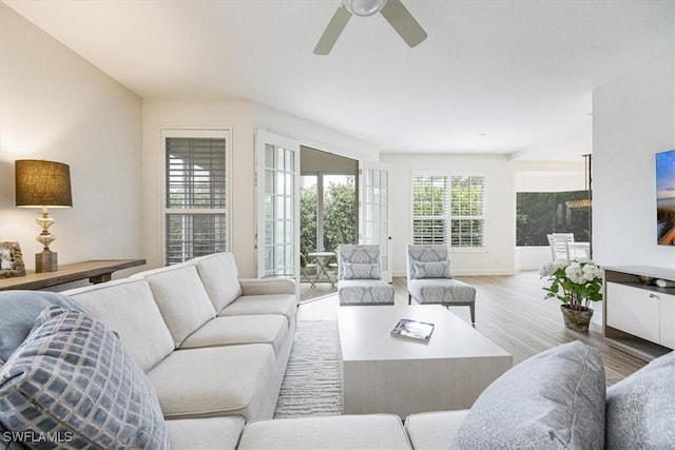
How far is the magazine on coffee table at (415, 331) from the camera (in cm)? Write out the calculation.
Endpoints: (394, 326), (432, 333)
True size ≈ 25.9 cm
Size in pixels = sqrt((432 - 394)^2 + (333 - 326)^2) = 39 px
Focal length ≈ 330 px
Distance from the camera = focal length * true size / size in pixels = 330 * 25.9 / 39 = 219.2 cm
